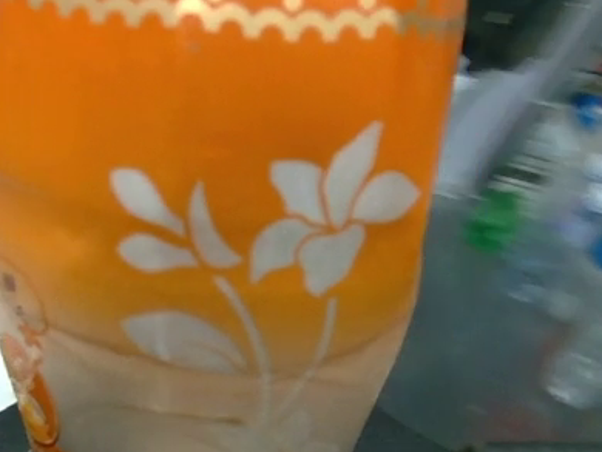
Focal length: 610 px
As far as I can tell, pixel x=547, y=332 is 31.4 in from the camera.
The actual distance between pixel x=414, y=76 and pixel x=3, y=118 is close to 1.7 in.
The segment joining pixel x=599, y=310 and pixel x=491, y=343 has a length of 6.5 in.
